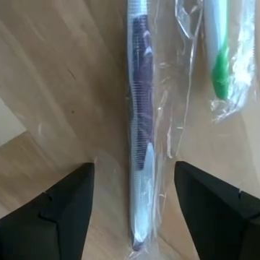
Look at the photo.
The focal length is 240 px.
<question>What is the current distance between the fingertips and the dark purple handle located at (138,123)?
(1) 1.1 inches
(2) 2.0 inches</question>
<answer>1</answer>
